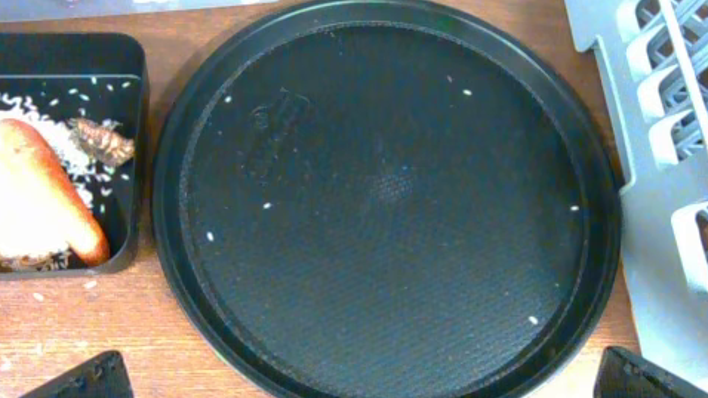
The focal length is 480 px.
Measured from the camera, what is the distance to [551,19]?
480 mm

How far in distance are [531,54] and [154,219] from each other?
13.60 inches

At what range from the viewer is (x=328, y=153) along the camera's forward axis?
1.285 ft

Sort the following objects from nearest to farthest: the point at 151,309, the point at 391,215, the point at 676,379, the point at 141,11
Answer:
the point at 676,379 < the point at 151,309 < the point at 391,215 < the point at 141,11

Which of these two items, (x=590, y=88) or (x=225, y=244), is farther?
(x=590, y=88)

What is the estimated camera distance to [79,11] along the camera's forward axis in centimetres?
41.2

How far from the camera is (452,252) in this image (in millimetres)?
371

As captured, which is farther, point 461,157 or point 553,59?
point 553,59

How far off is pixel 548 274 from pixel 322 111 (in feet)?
0.74

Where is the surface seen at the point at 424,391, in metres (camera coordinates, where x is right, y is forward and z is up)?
(0.049, 0.331, -0.134)

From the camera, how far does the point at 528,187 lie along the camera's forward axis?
399mm

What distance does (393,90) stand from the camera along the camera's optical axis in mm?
420

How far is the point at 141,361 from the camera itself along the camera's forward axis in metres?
0.32

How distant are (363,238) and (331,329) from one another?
0.07 meters

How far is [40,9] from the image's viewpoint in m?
0.40

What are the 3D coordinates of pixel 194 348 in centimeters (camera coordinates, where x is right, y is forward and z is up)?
(-10.9, 33.0, -10.3)

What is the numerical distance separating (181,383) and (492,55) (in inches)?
14.69

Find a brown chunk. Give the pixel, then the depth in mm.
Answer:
[104,141], 355 mm
